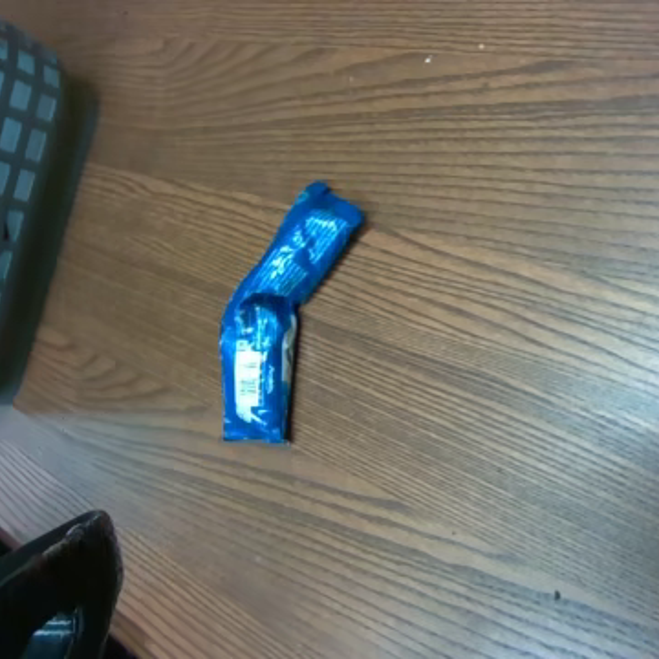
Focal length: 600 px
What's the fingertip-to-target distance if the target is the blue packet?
0.322 m.
